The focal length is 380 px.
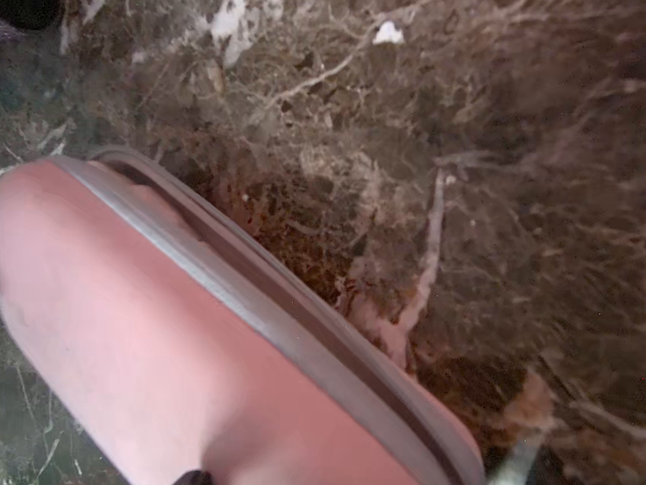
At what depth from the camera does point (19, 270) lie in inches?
5.14

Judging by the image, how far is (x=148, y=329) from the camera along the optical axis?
10.0 centimetres

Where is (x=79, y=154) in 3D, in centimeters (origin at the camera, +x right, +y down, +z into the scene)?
(-12.1, -4.0, 21.3)

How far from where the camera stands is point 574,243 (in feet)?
0.281

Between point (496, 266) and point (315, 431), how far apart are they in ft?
0.193

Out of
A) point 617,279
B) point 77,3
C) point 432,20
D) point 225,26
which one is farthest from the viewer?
point 77,3

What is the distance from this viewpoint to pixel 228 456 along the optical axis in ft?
0.283

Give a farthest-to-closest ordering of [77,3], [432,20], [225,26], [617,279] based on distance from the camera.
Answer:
[77,3] → [225,26] → [432,20] → [617,279]

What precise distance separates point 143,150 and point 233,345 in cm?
12.2

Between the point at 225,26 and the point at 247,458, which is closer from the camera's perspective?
the point at 247,458

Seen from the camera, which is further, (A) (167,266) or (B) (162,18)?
(B) (162,18)

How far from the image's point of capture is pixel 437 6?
0.104 metres

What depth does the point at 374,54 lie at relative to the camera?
0.115 metres

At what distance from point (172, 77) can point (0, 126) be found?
0.165 m

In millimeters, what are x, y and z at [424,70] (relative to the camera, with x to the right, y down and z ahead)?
(29, -44, 106)

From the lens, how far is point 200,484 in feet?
0.282

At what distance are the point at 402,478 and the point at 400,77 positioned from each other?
96mm

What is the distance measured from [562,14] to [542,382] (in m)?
0.082

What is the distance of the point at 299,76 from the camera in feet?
0.430

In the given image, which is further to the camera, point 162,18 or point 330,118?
point 162,18

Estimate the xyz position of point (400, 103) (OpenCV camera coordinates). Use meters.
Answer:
(0.023, -0.037, 0.111)

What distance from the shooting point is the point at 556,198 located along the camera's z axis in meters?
0.088

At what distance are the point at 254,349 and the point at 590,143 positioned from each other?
8.9 cm
